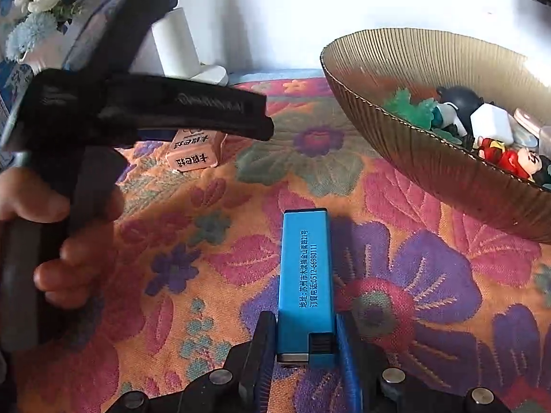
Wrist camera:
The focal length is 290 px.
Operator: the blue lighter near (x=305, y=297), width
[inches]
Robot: roughly 0.9 in
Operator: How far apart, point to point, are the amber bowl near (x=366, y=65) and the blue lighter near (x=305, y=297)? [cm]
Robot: roughly 20.3 cm
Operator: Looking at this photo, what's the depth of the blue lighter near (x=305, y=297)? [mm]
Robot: roughly 122 mm
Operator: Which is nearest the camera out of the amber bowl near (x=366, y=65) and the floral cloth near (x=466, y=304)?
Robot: the floral cloth
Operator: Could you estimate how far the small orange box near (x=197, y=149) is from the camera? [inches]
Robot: roughly 7.7 in
